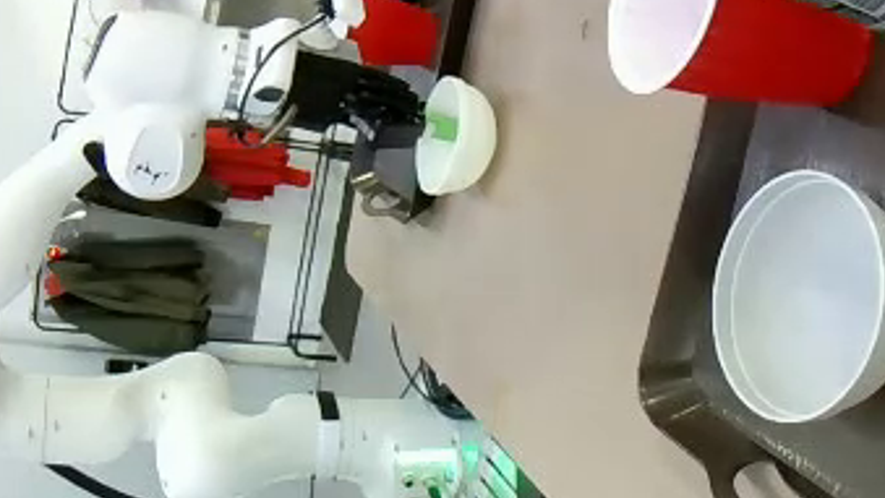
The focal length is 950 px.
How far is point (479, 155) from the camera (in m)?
0.86
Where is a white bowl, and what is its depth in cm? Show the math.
Position in the image: (815, 277)
Opposite edges: (815, 173), (815, 418)
Span in pixels = 418 − 173 = 245 px
True span ≈ 11.2 cm
Depth = focal length × true span ÷ span in pixels = 950 × 11.2 ÷ 245 = 43.4 cm
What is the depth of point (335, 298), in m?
4.81
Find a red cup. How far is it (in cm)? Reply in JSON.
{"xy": [695, 24], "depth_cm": 42.2}
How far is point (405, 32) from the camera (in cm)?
102.3
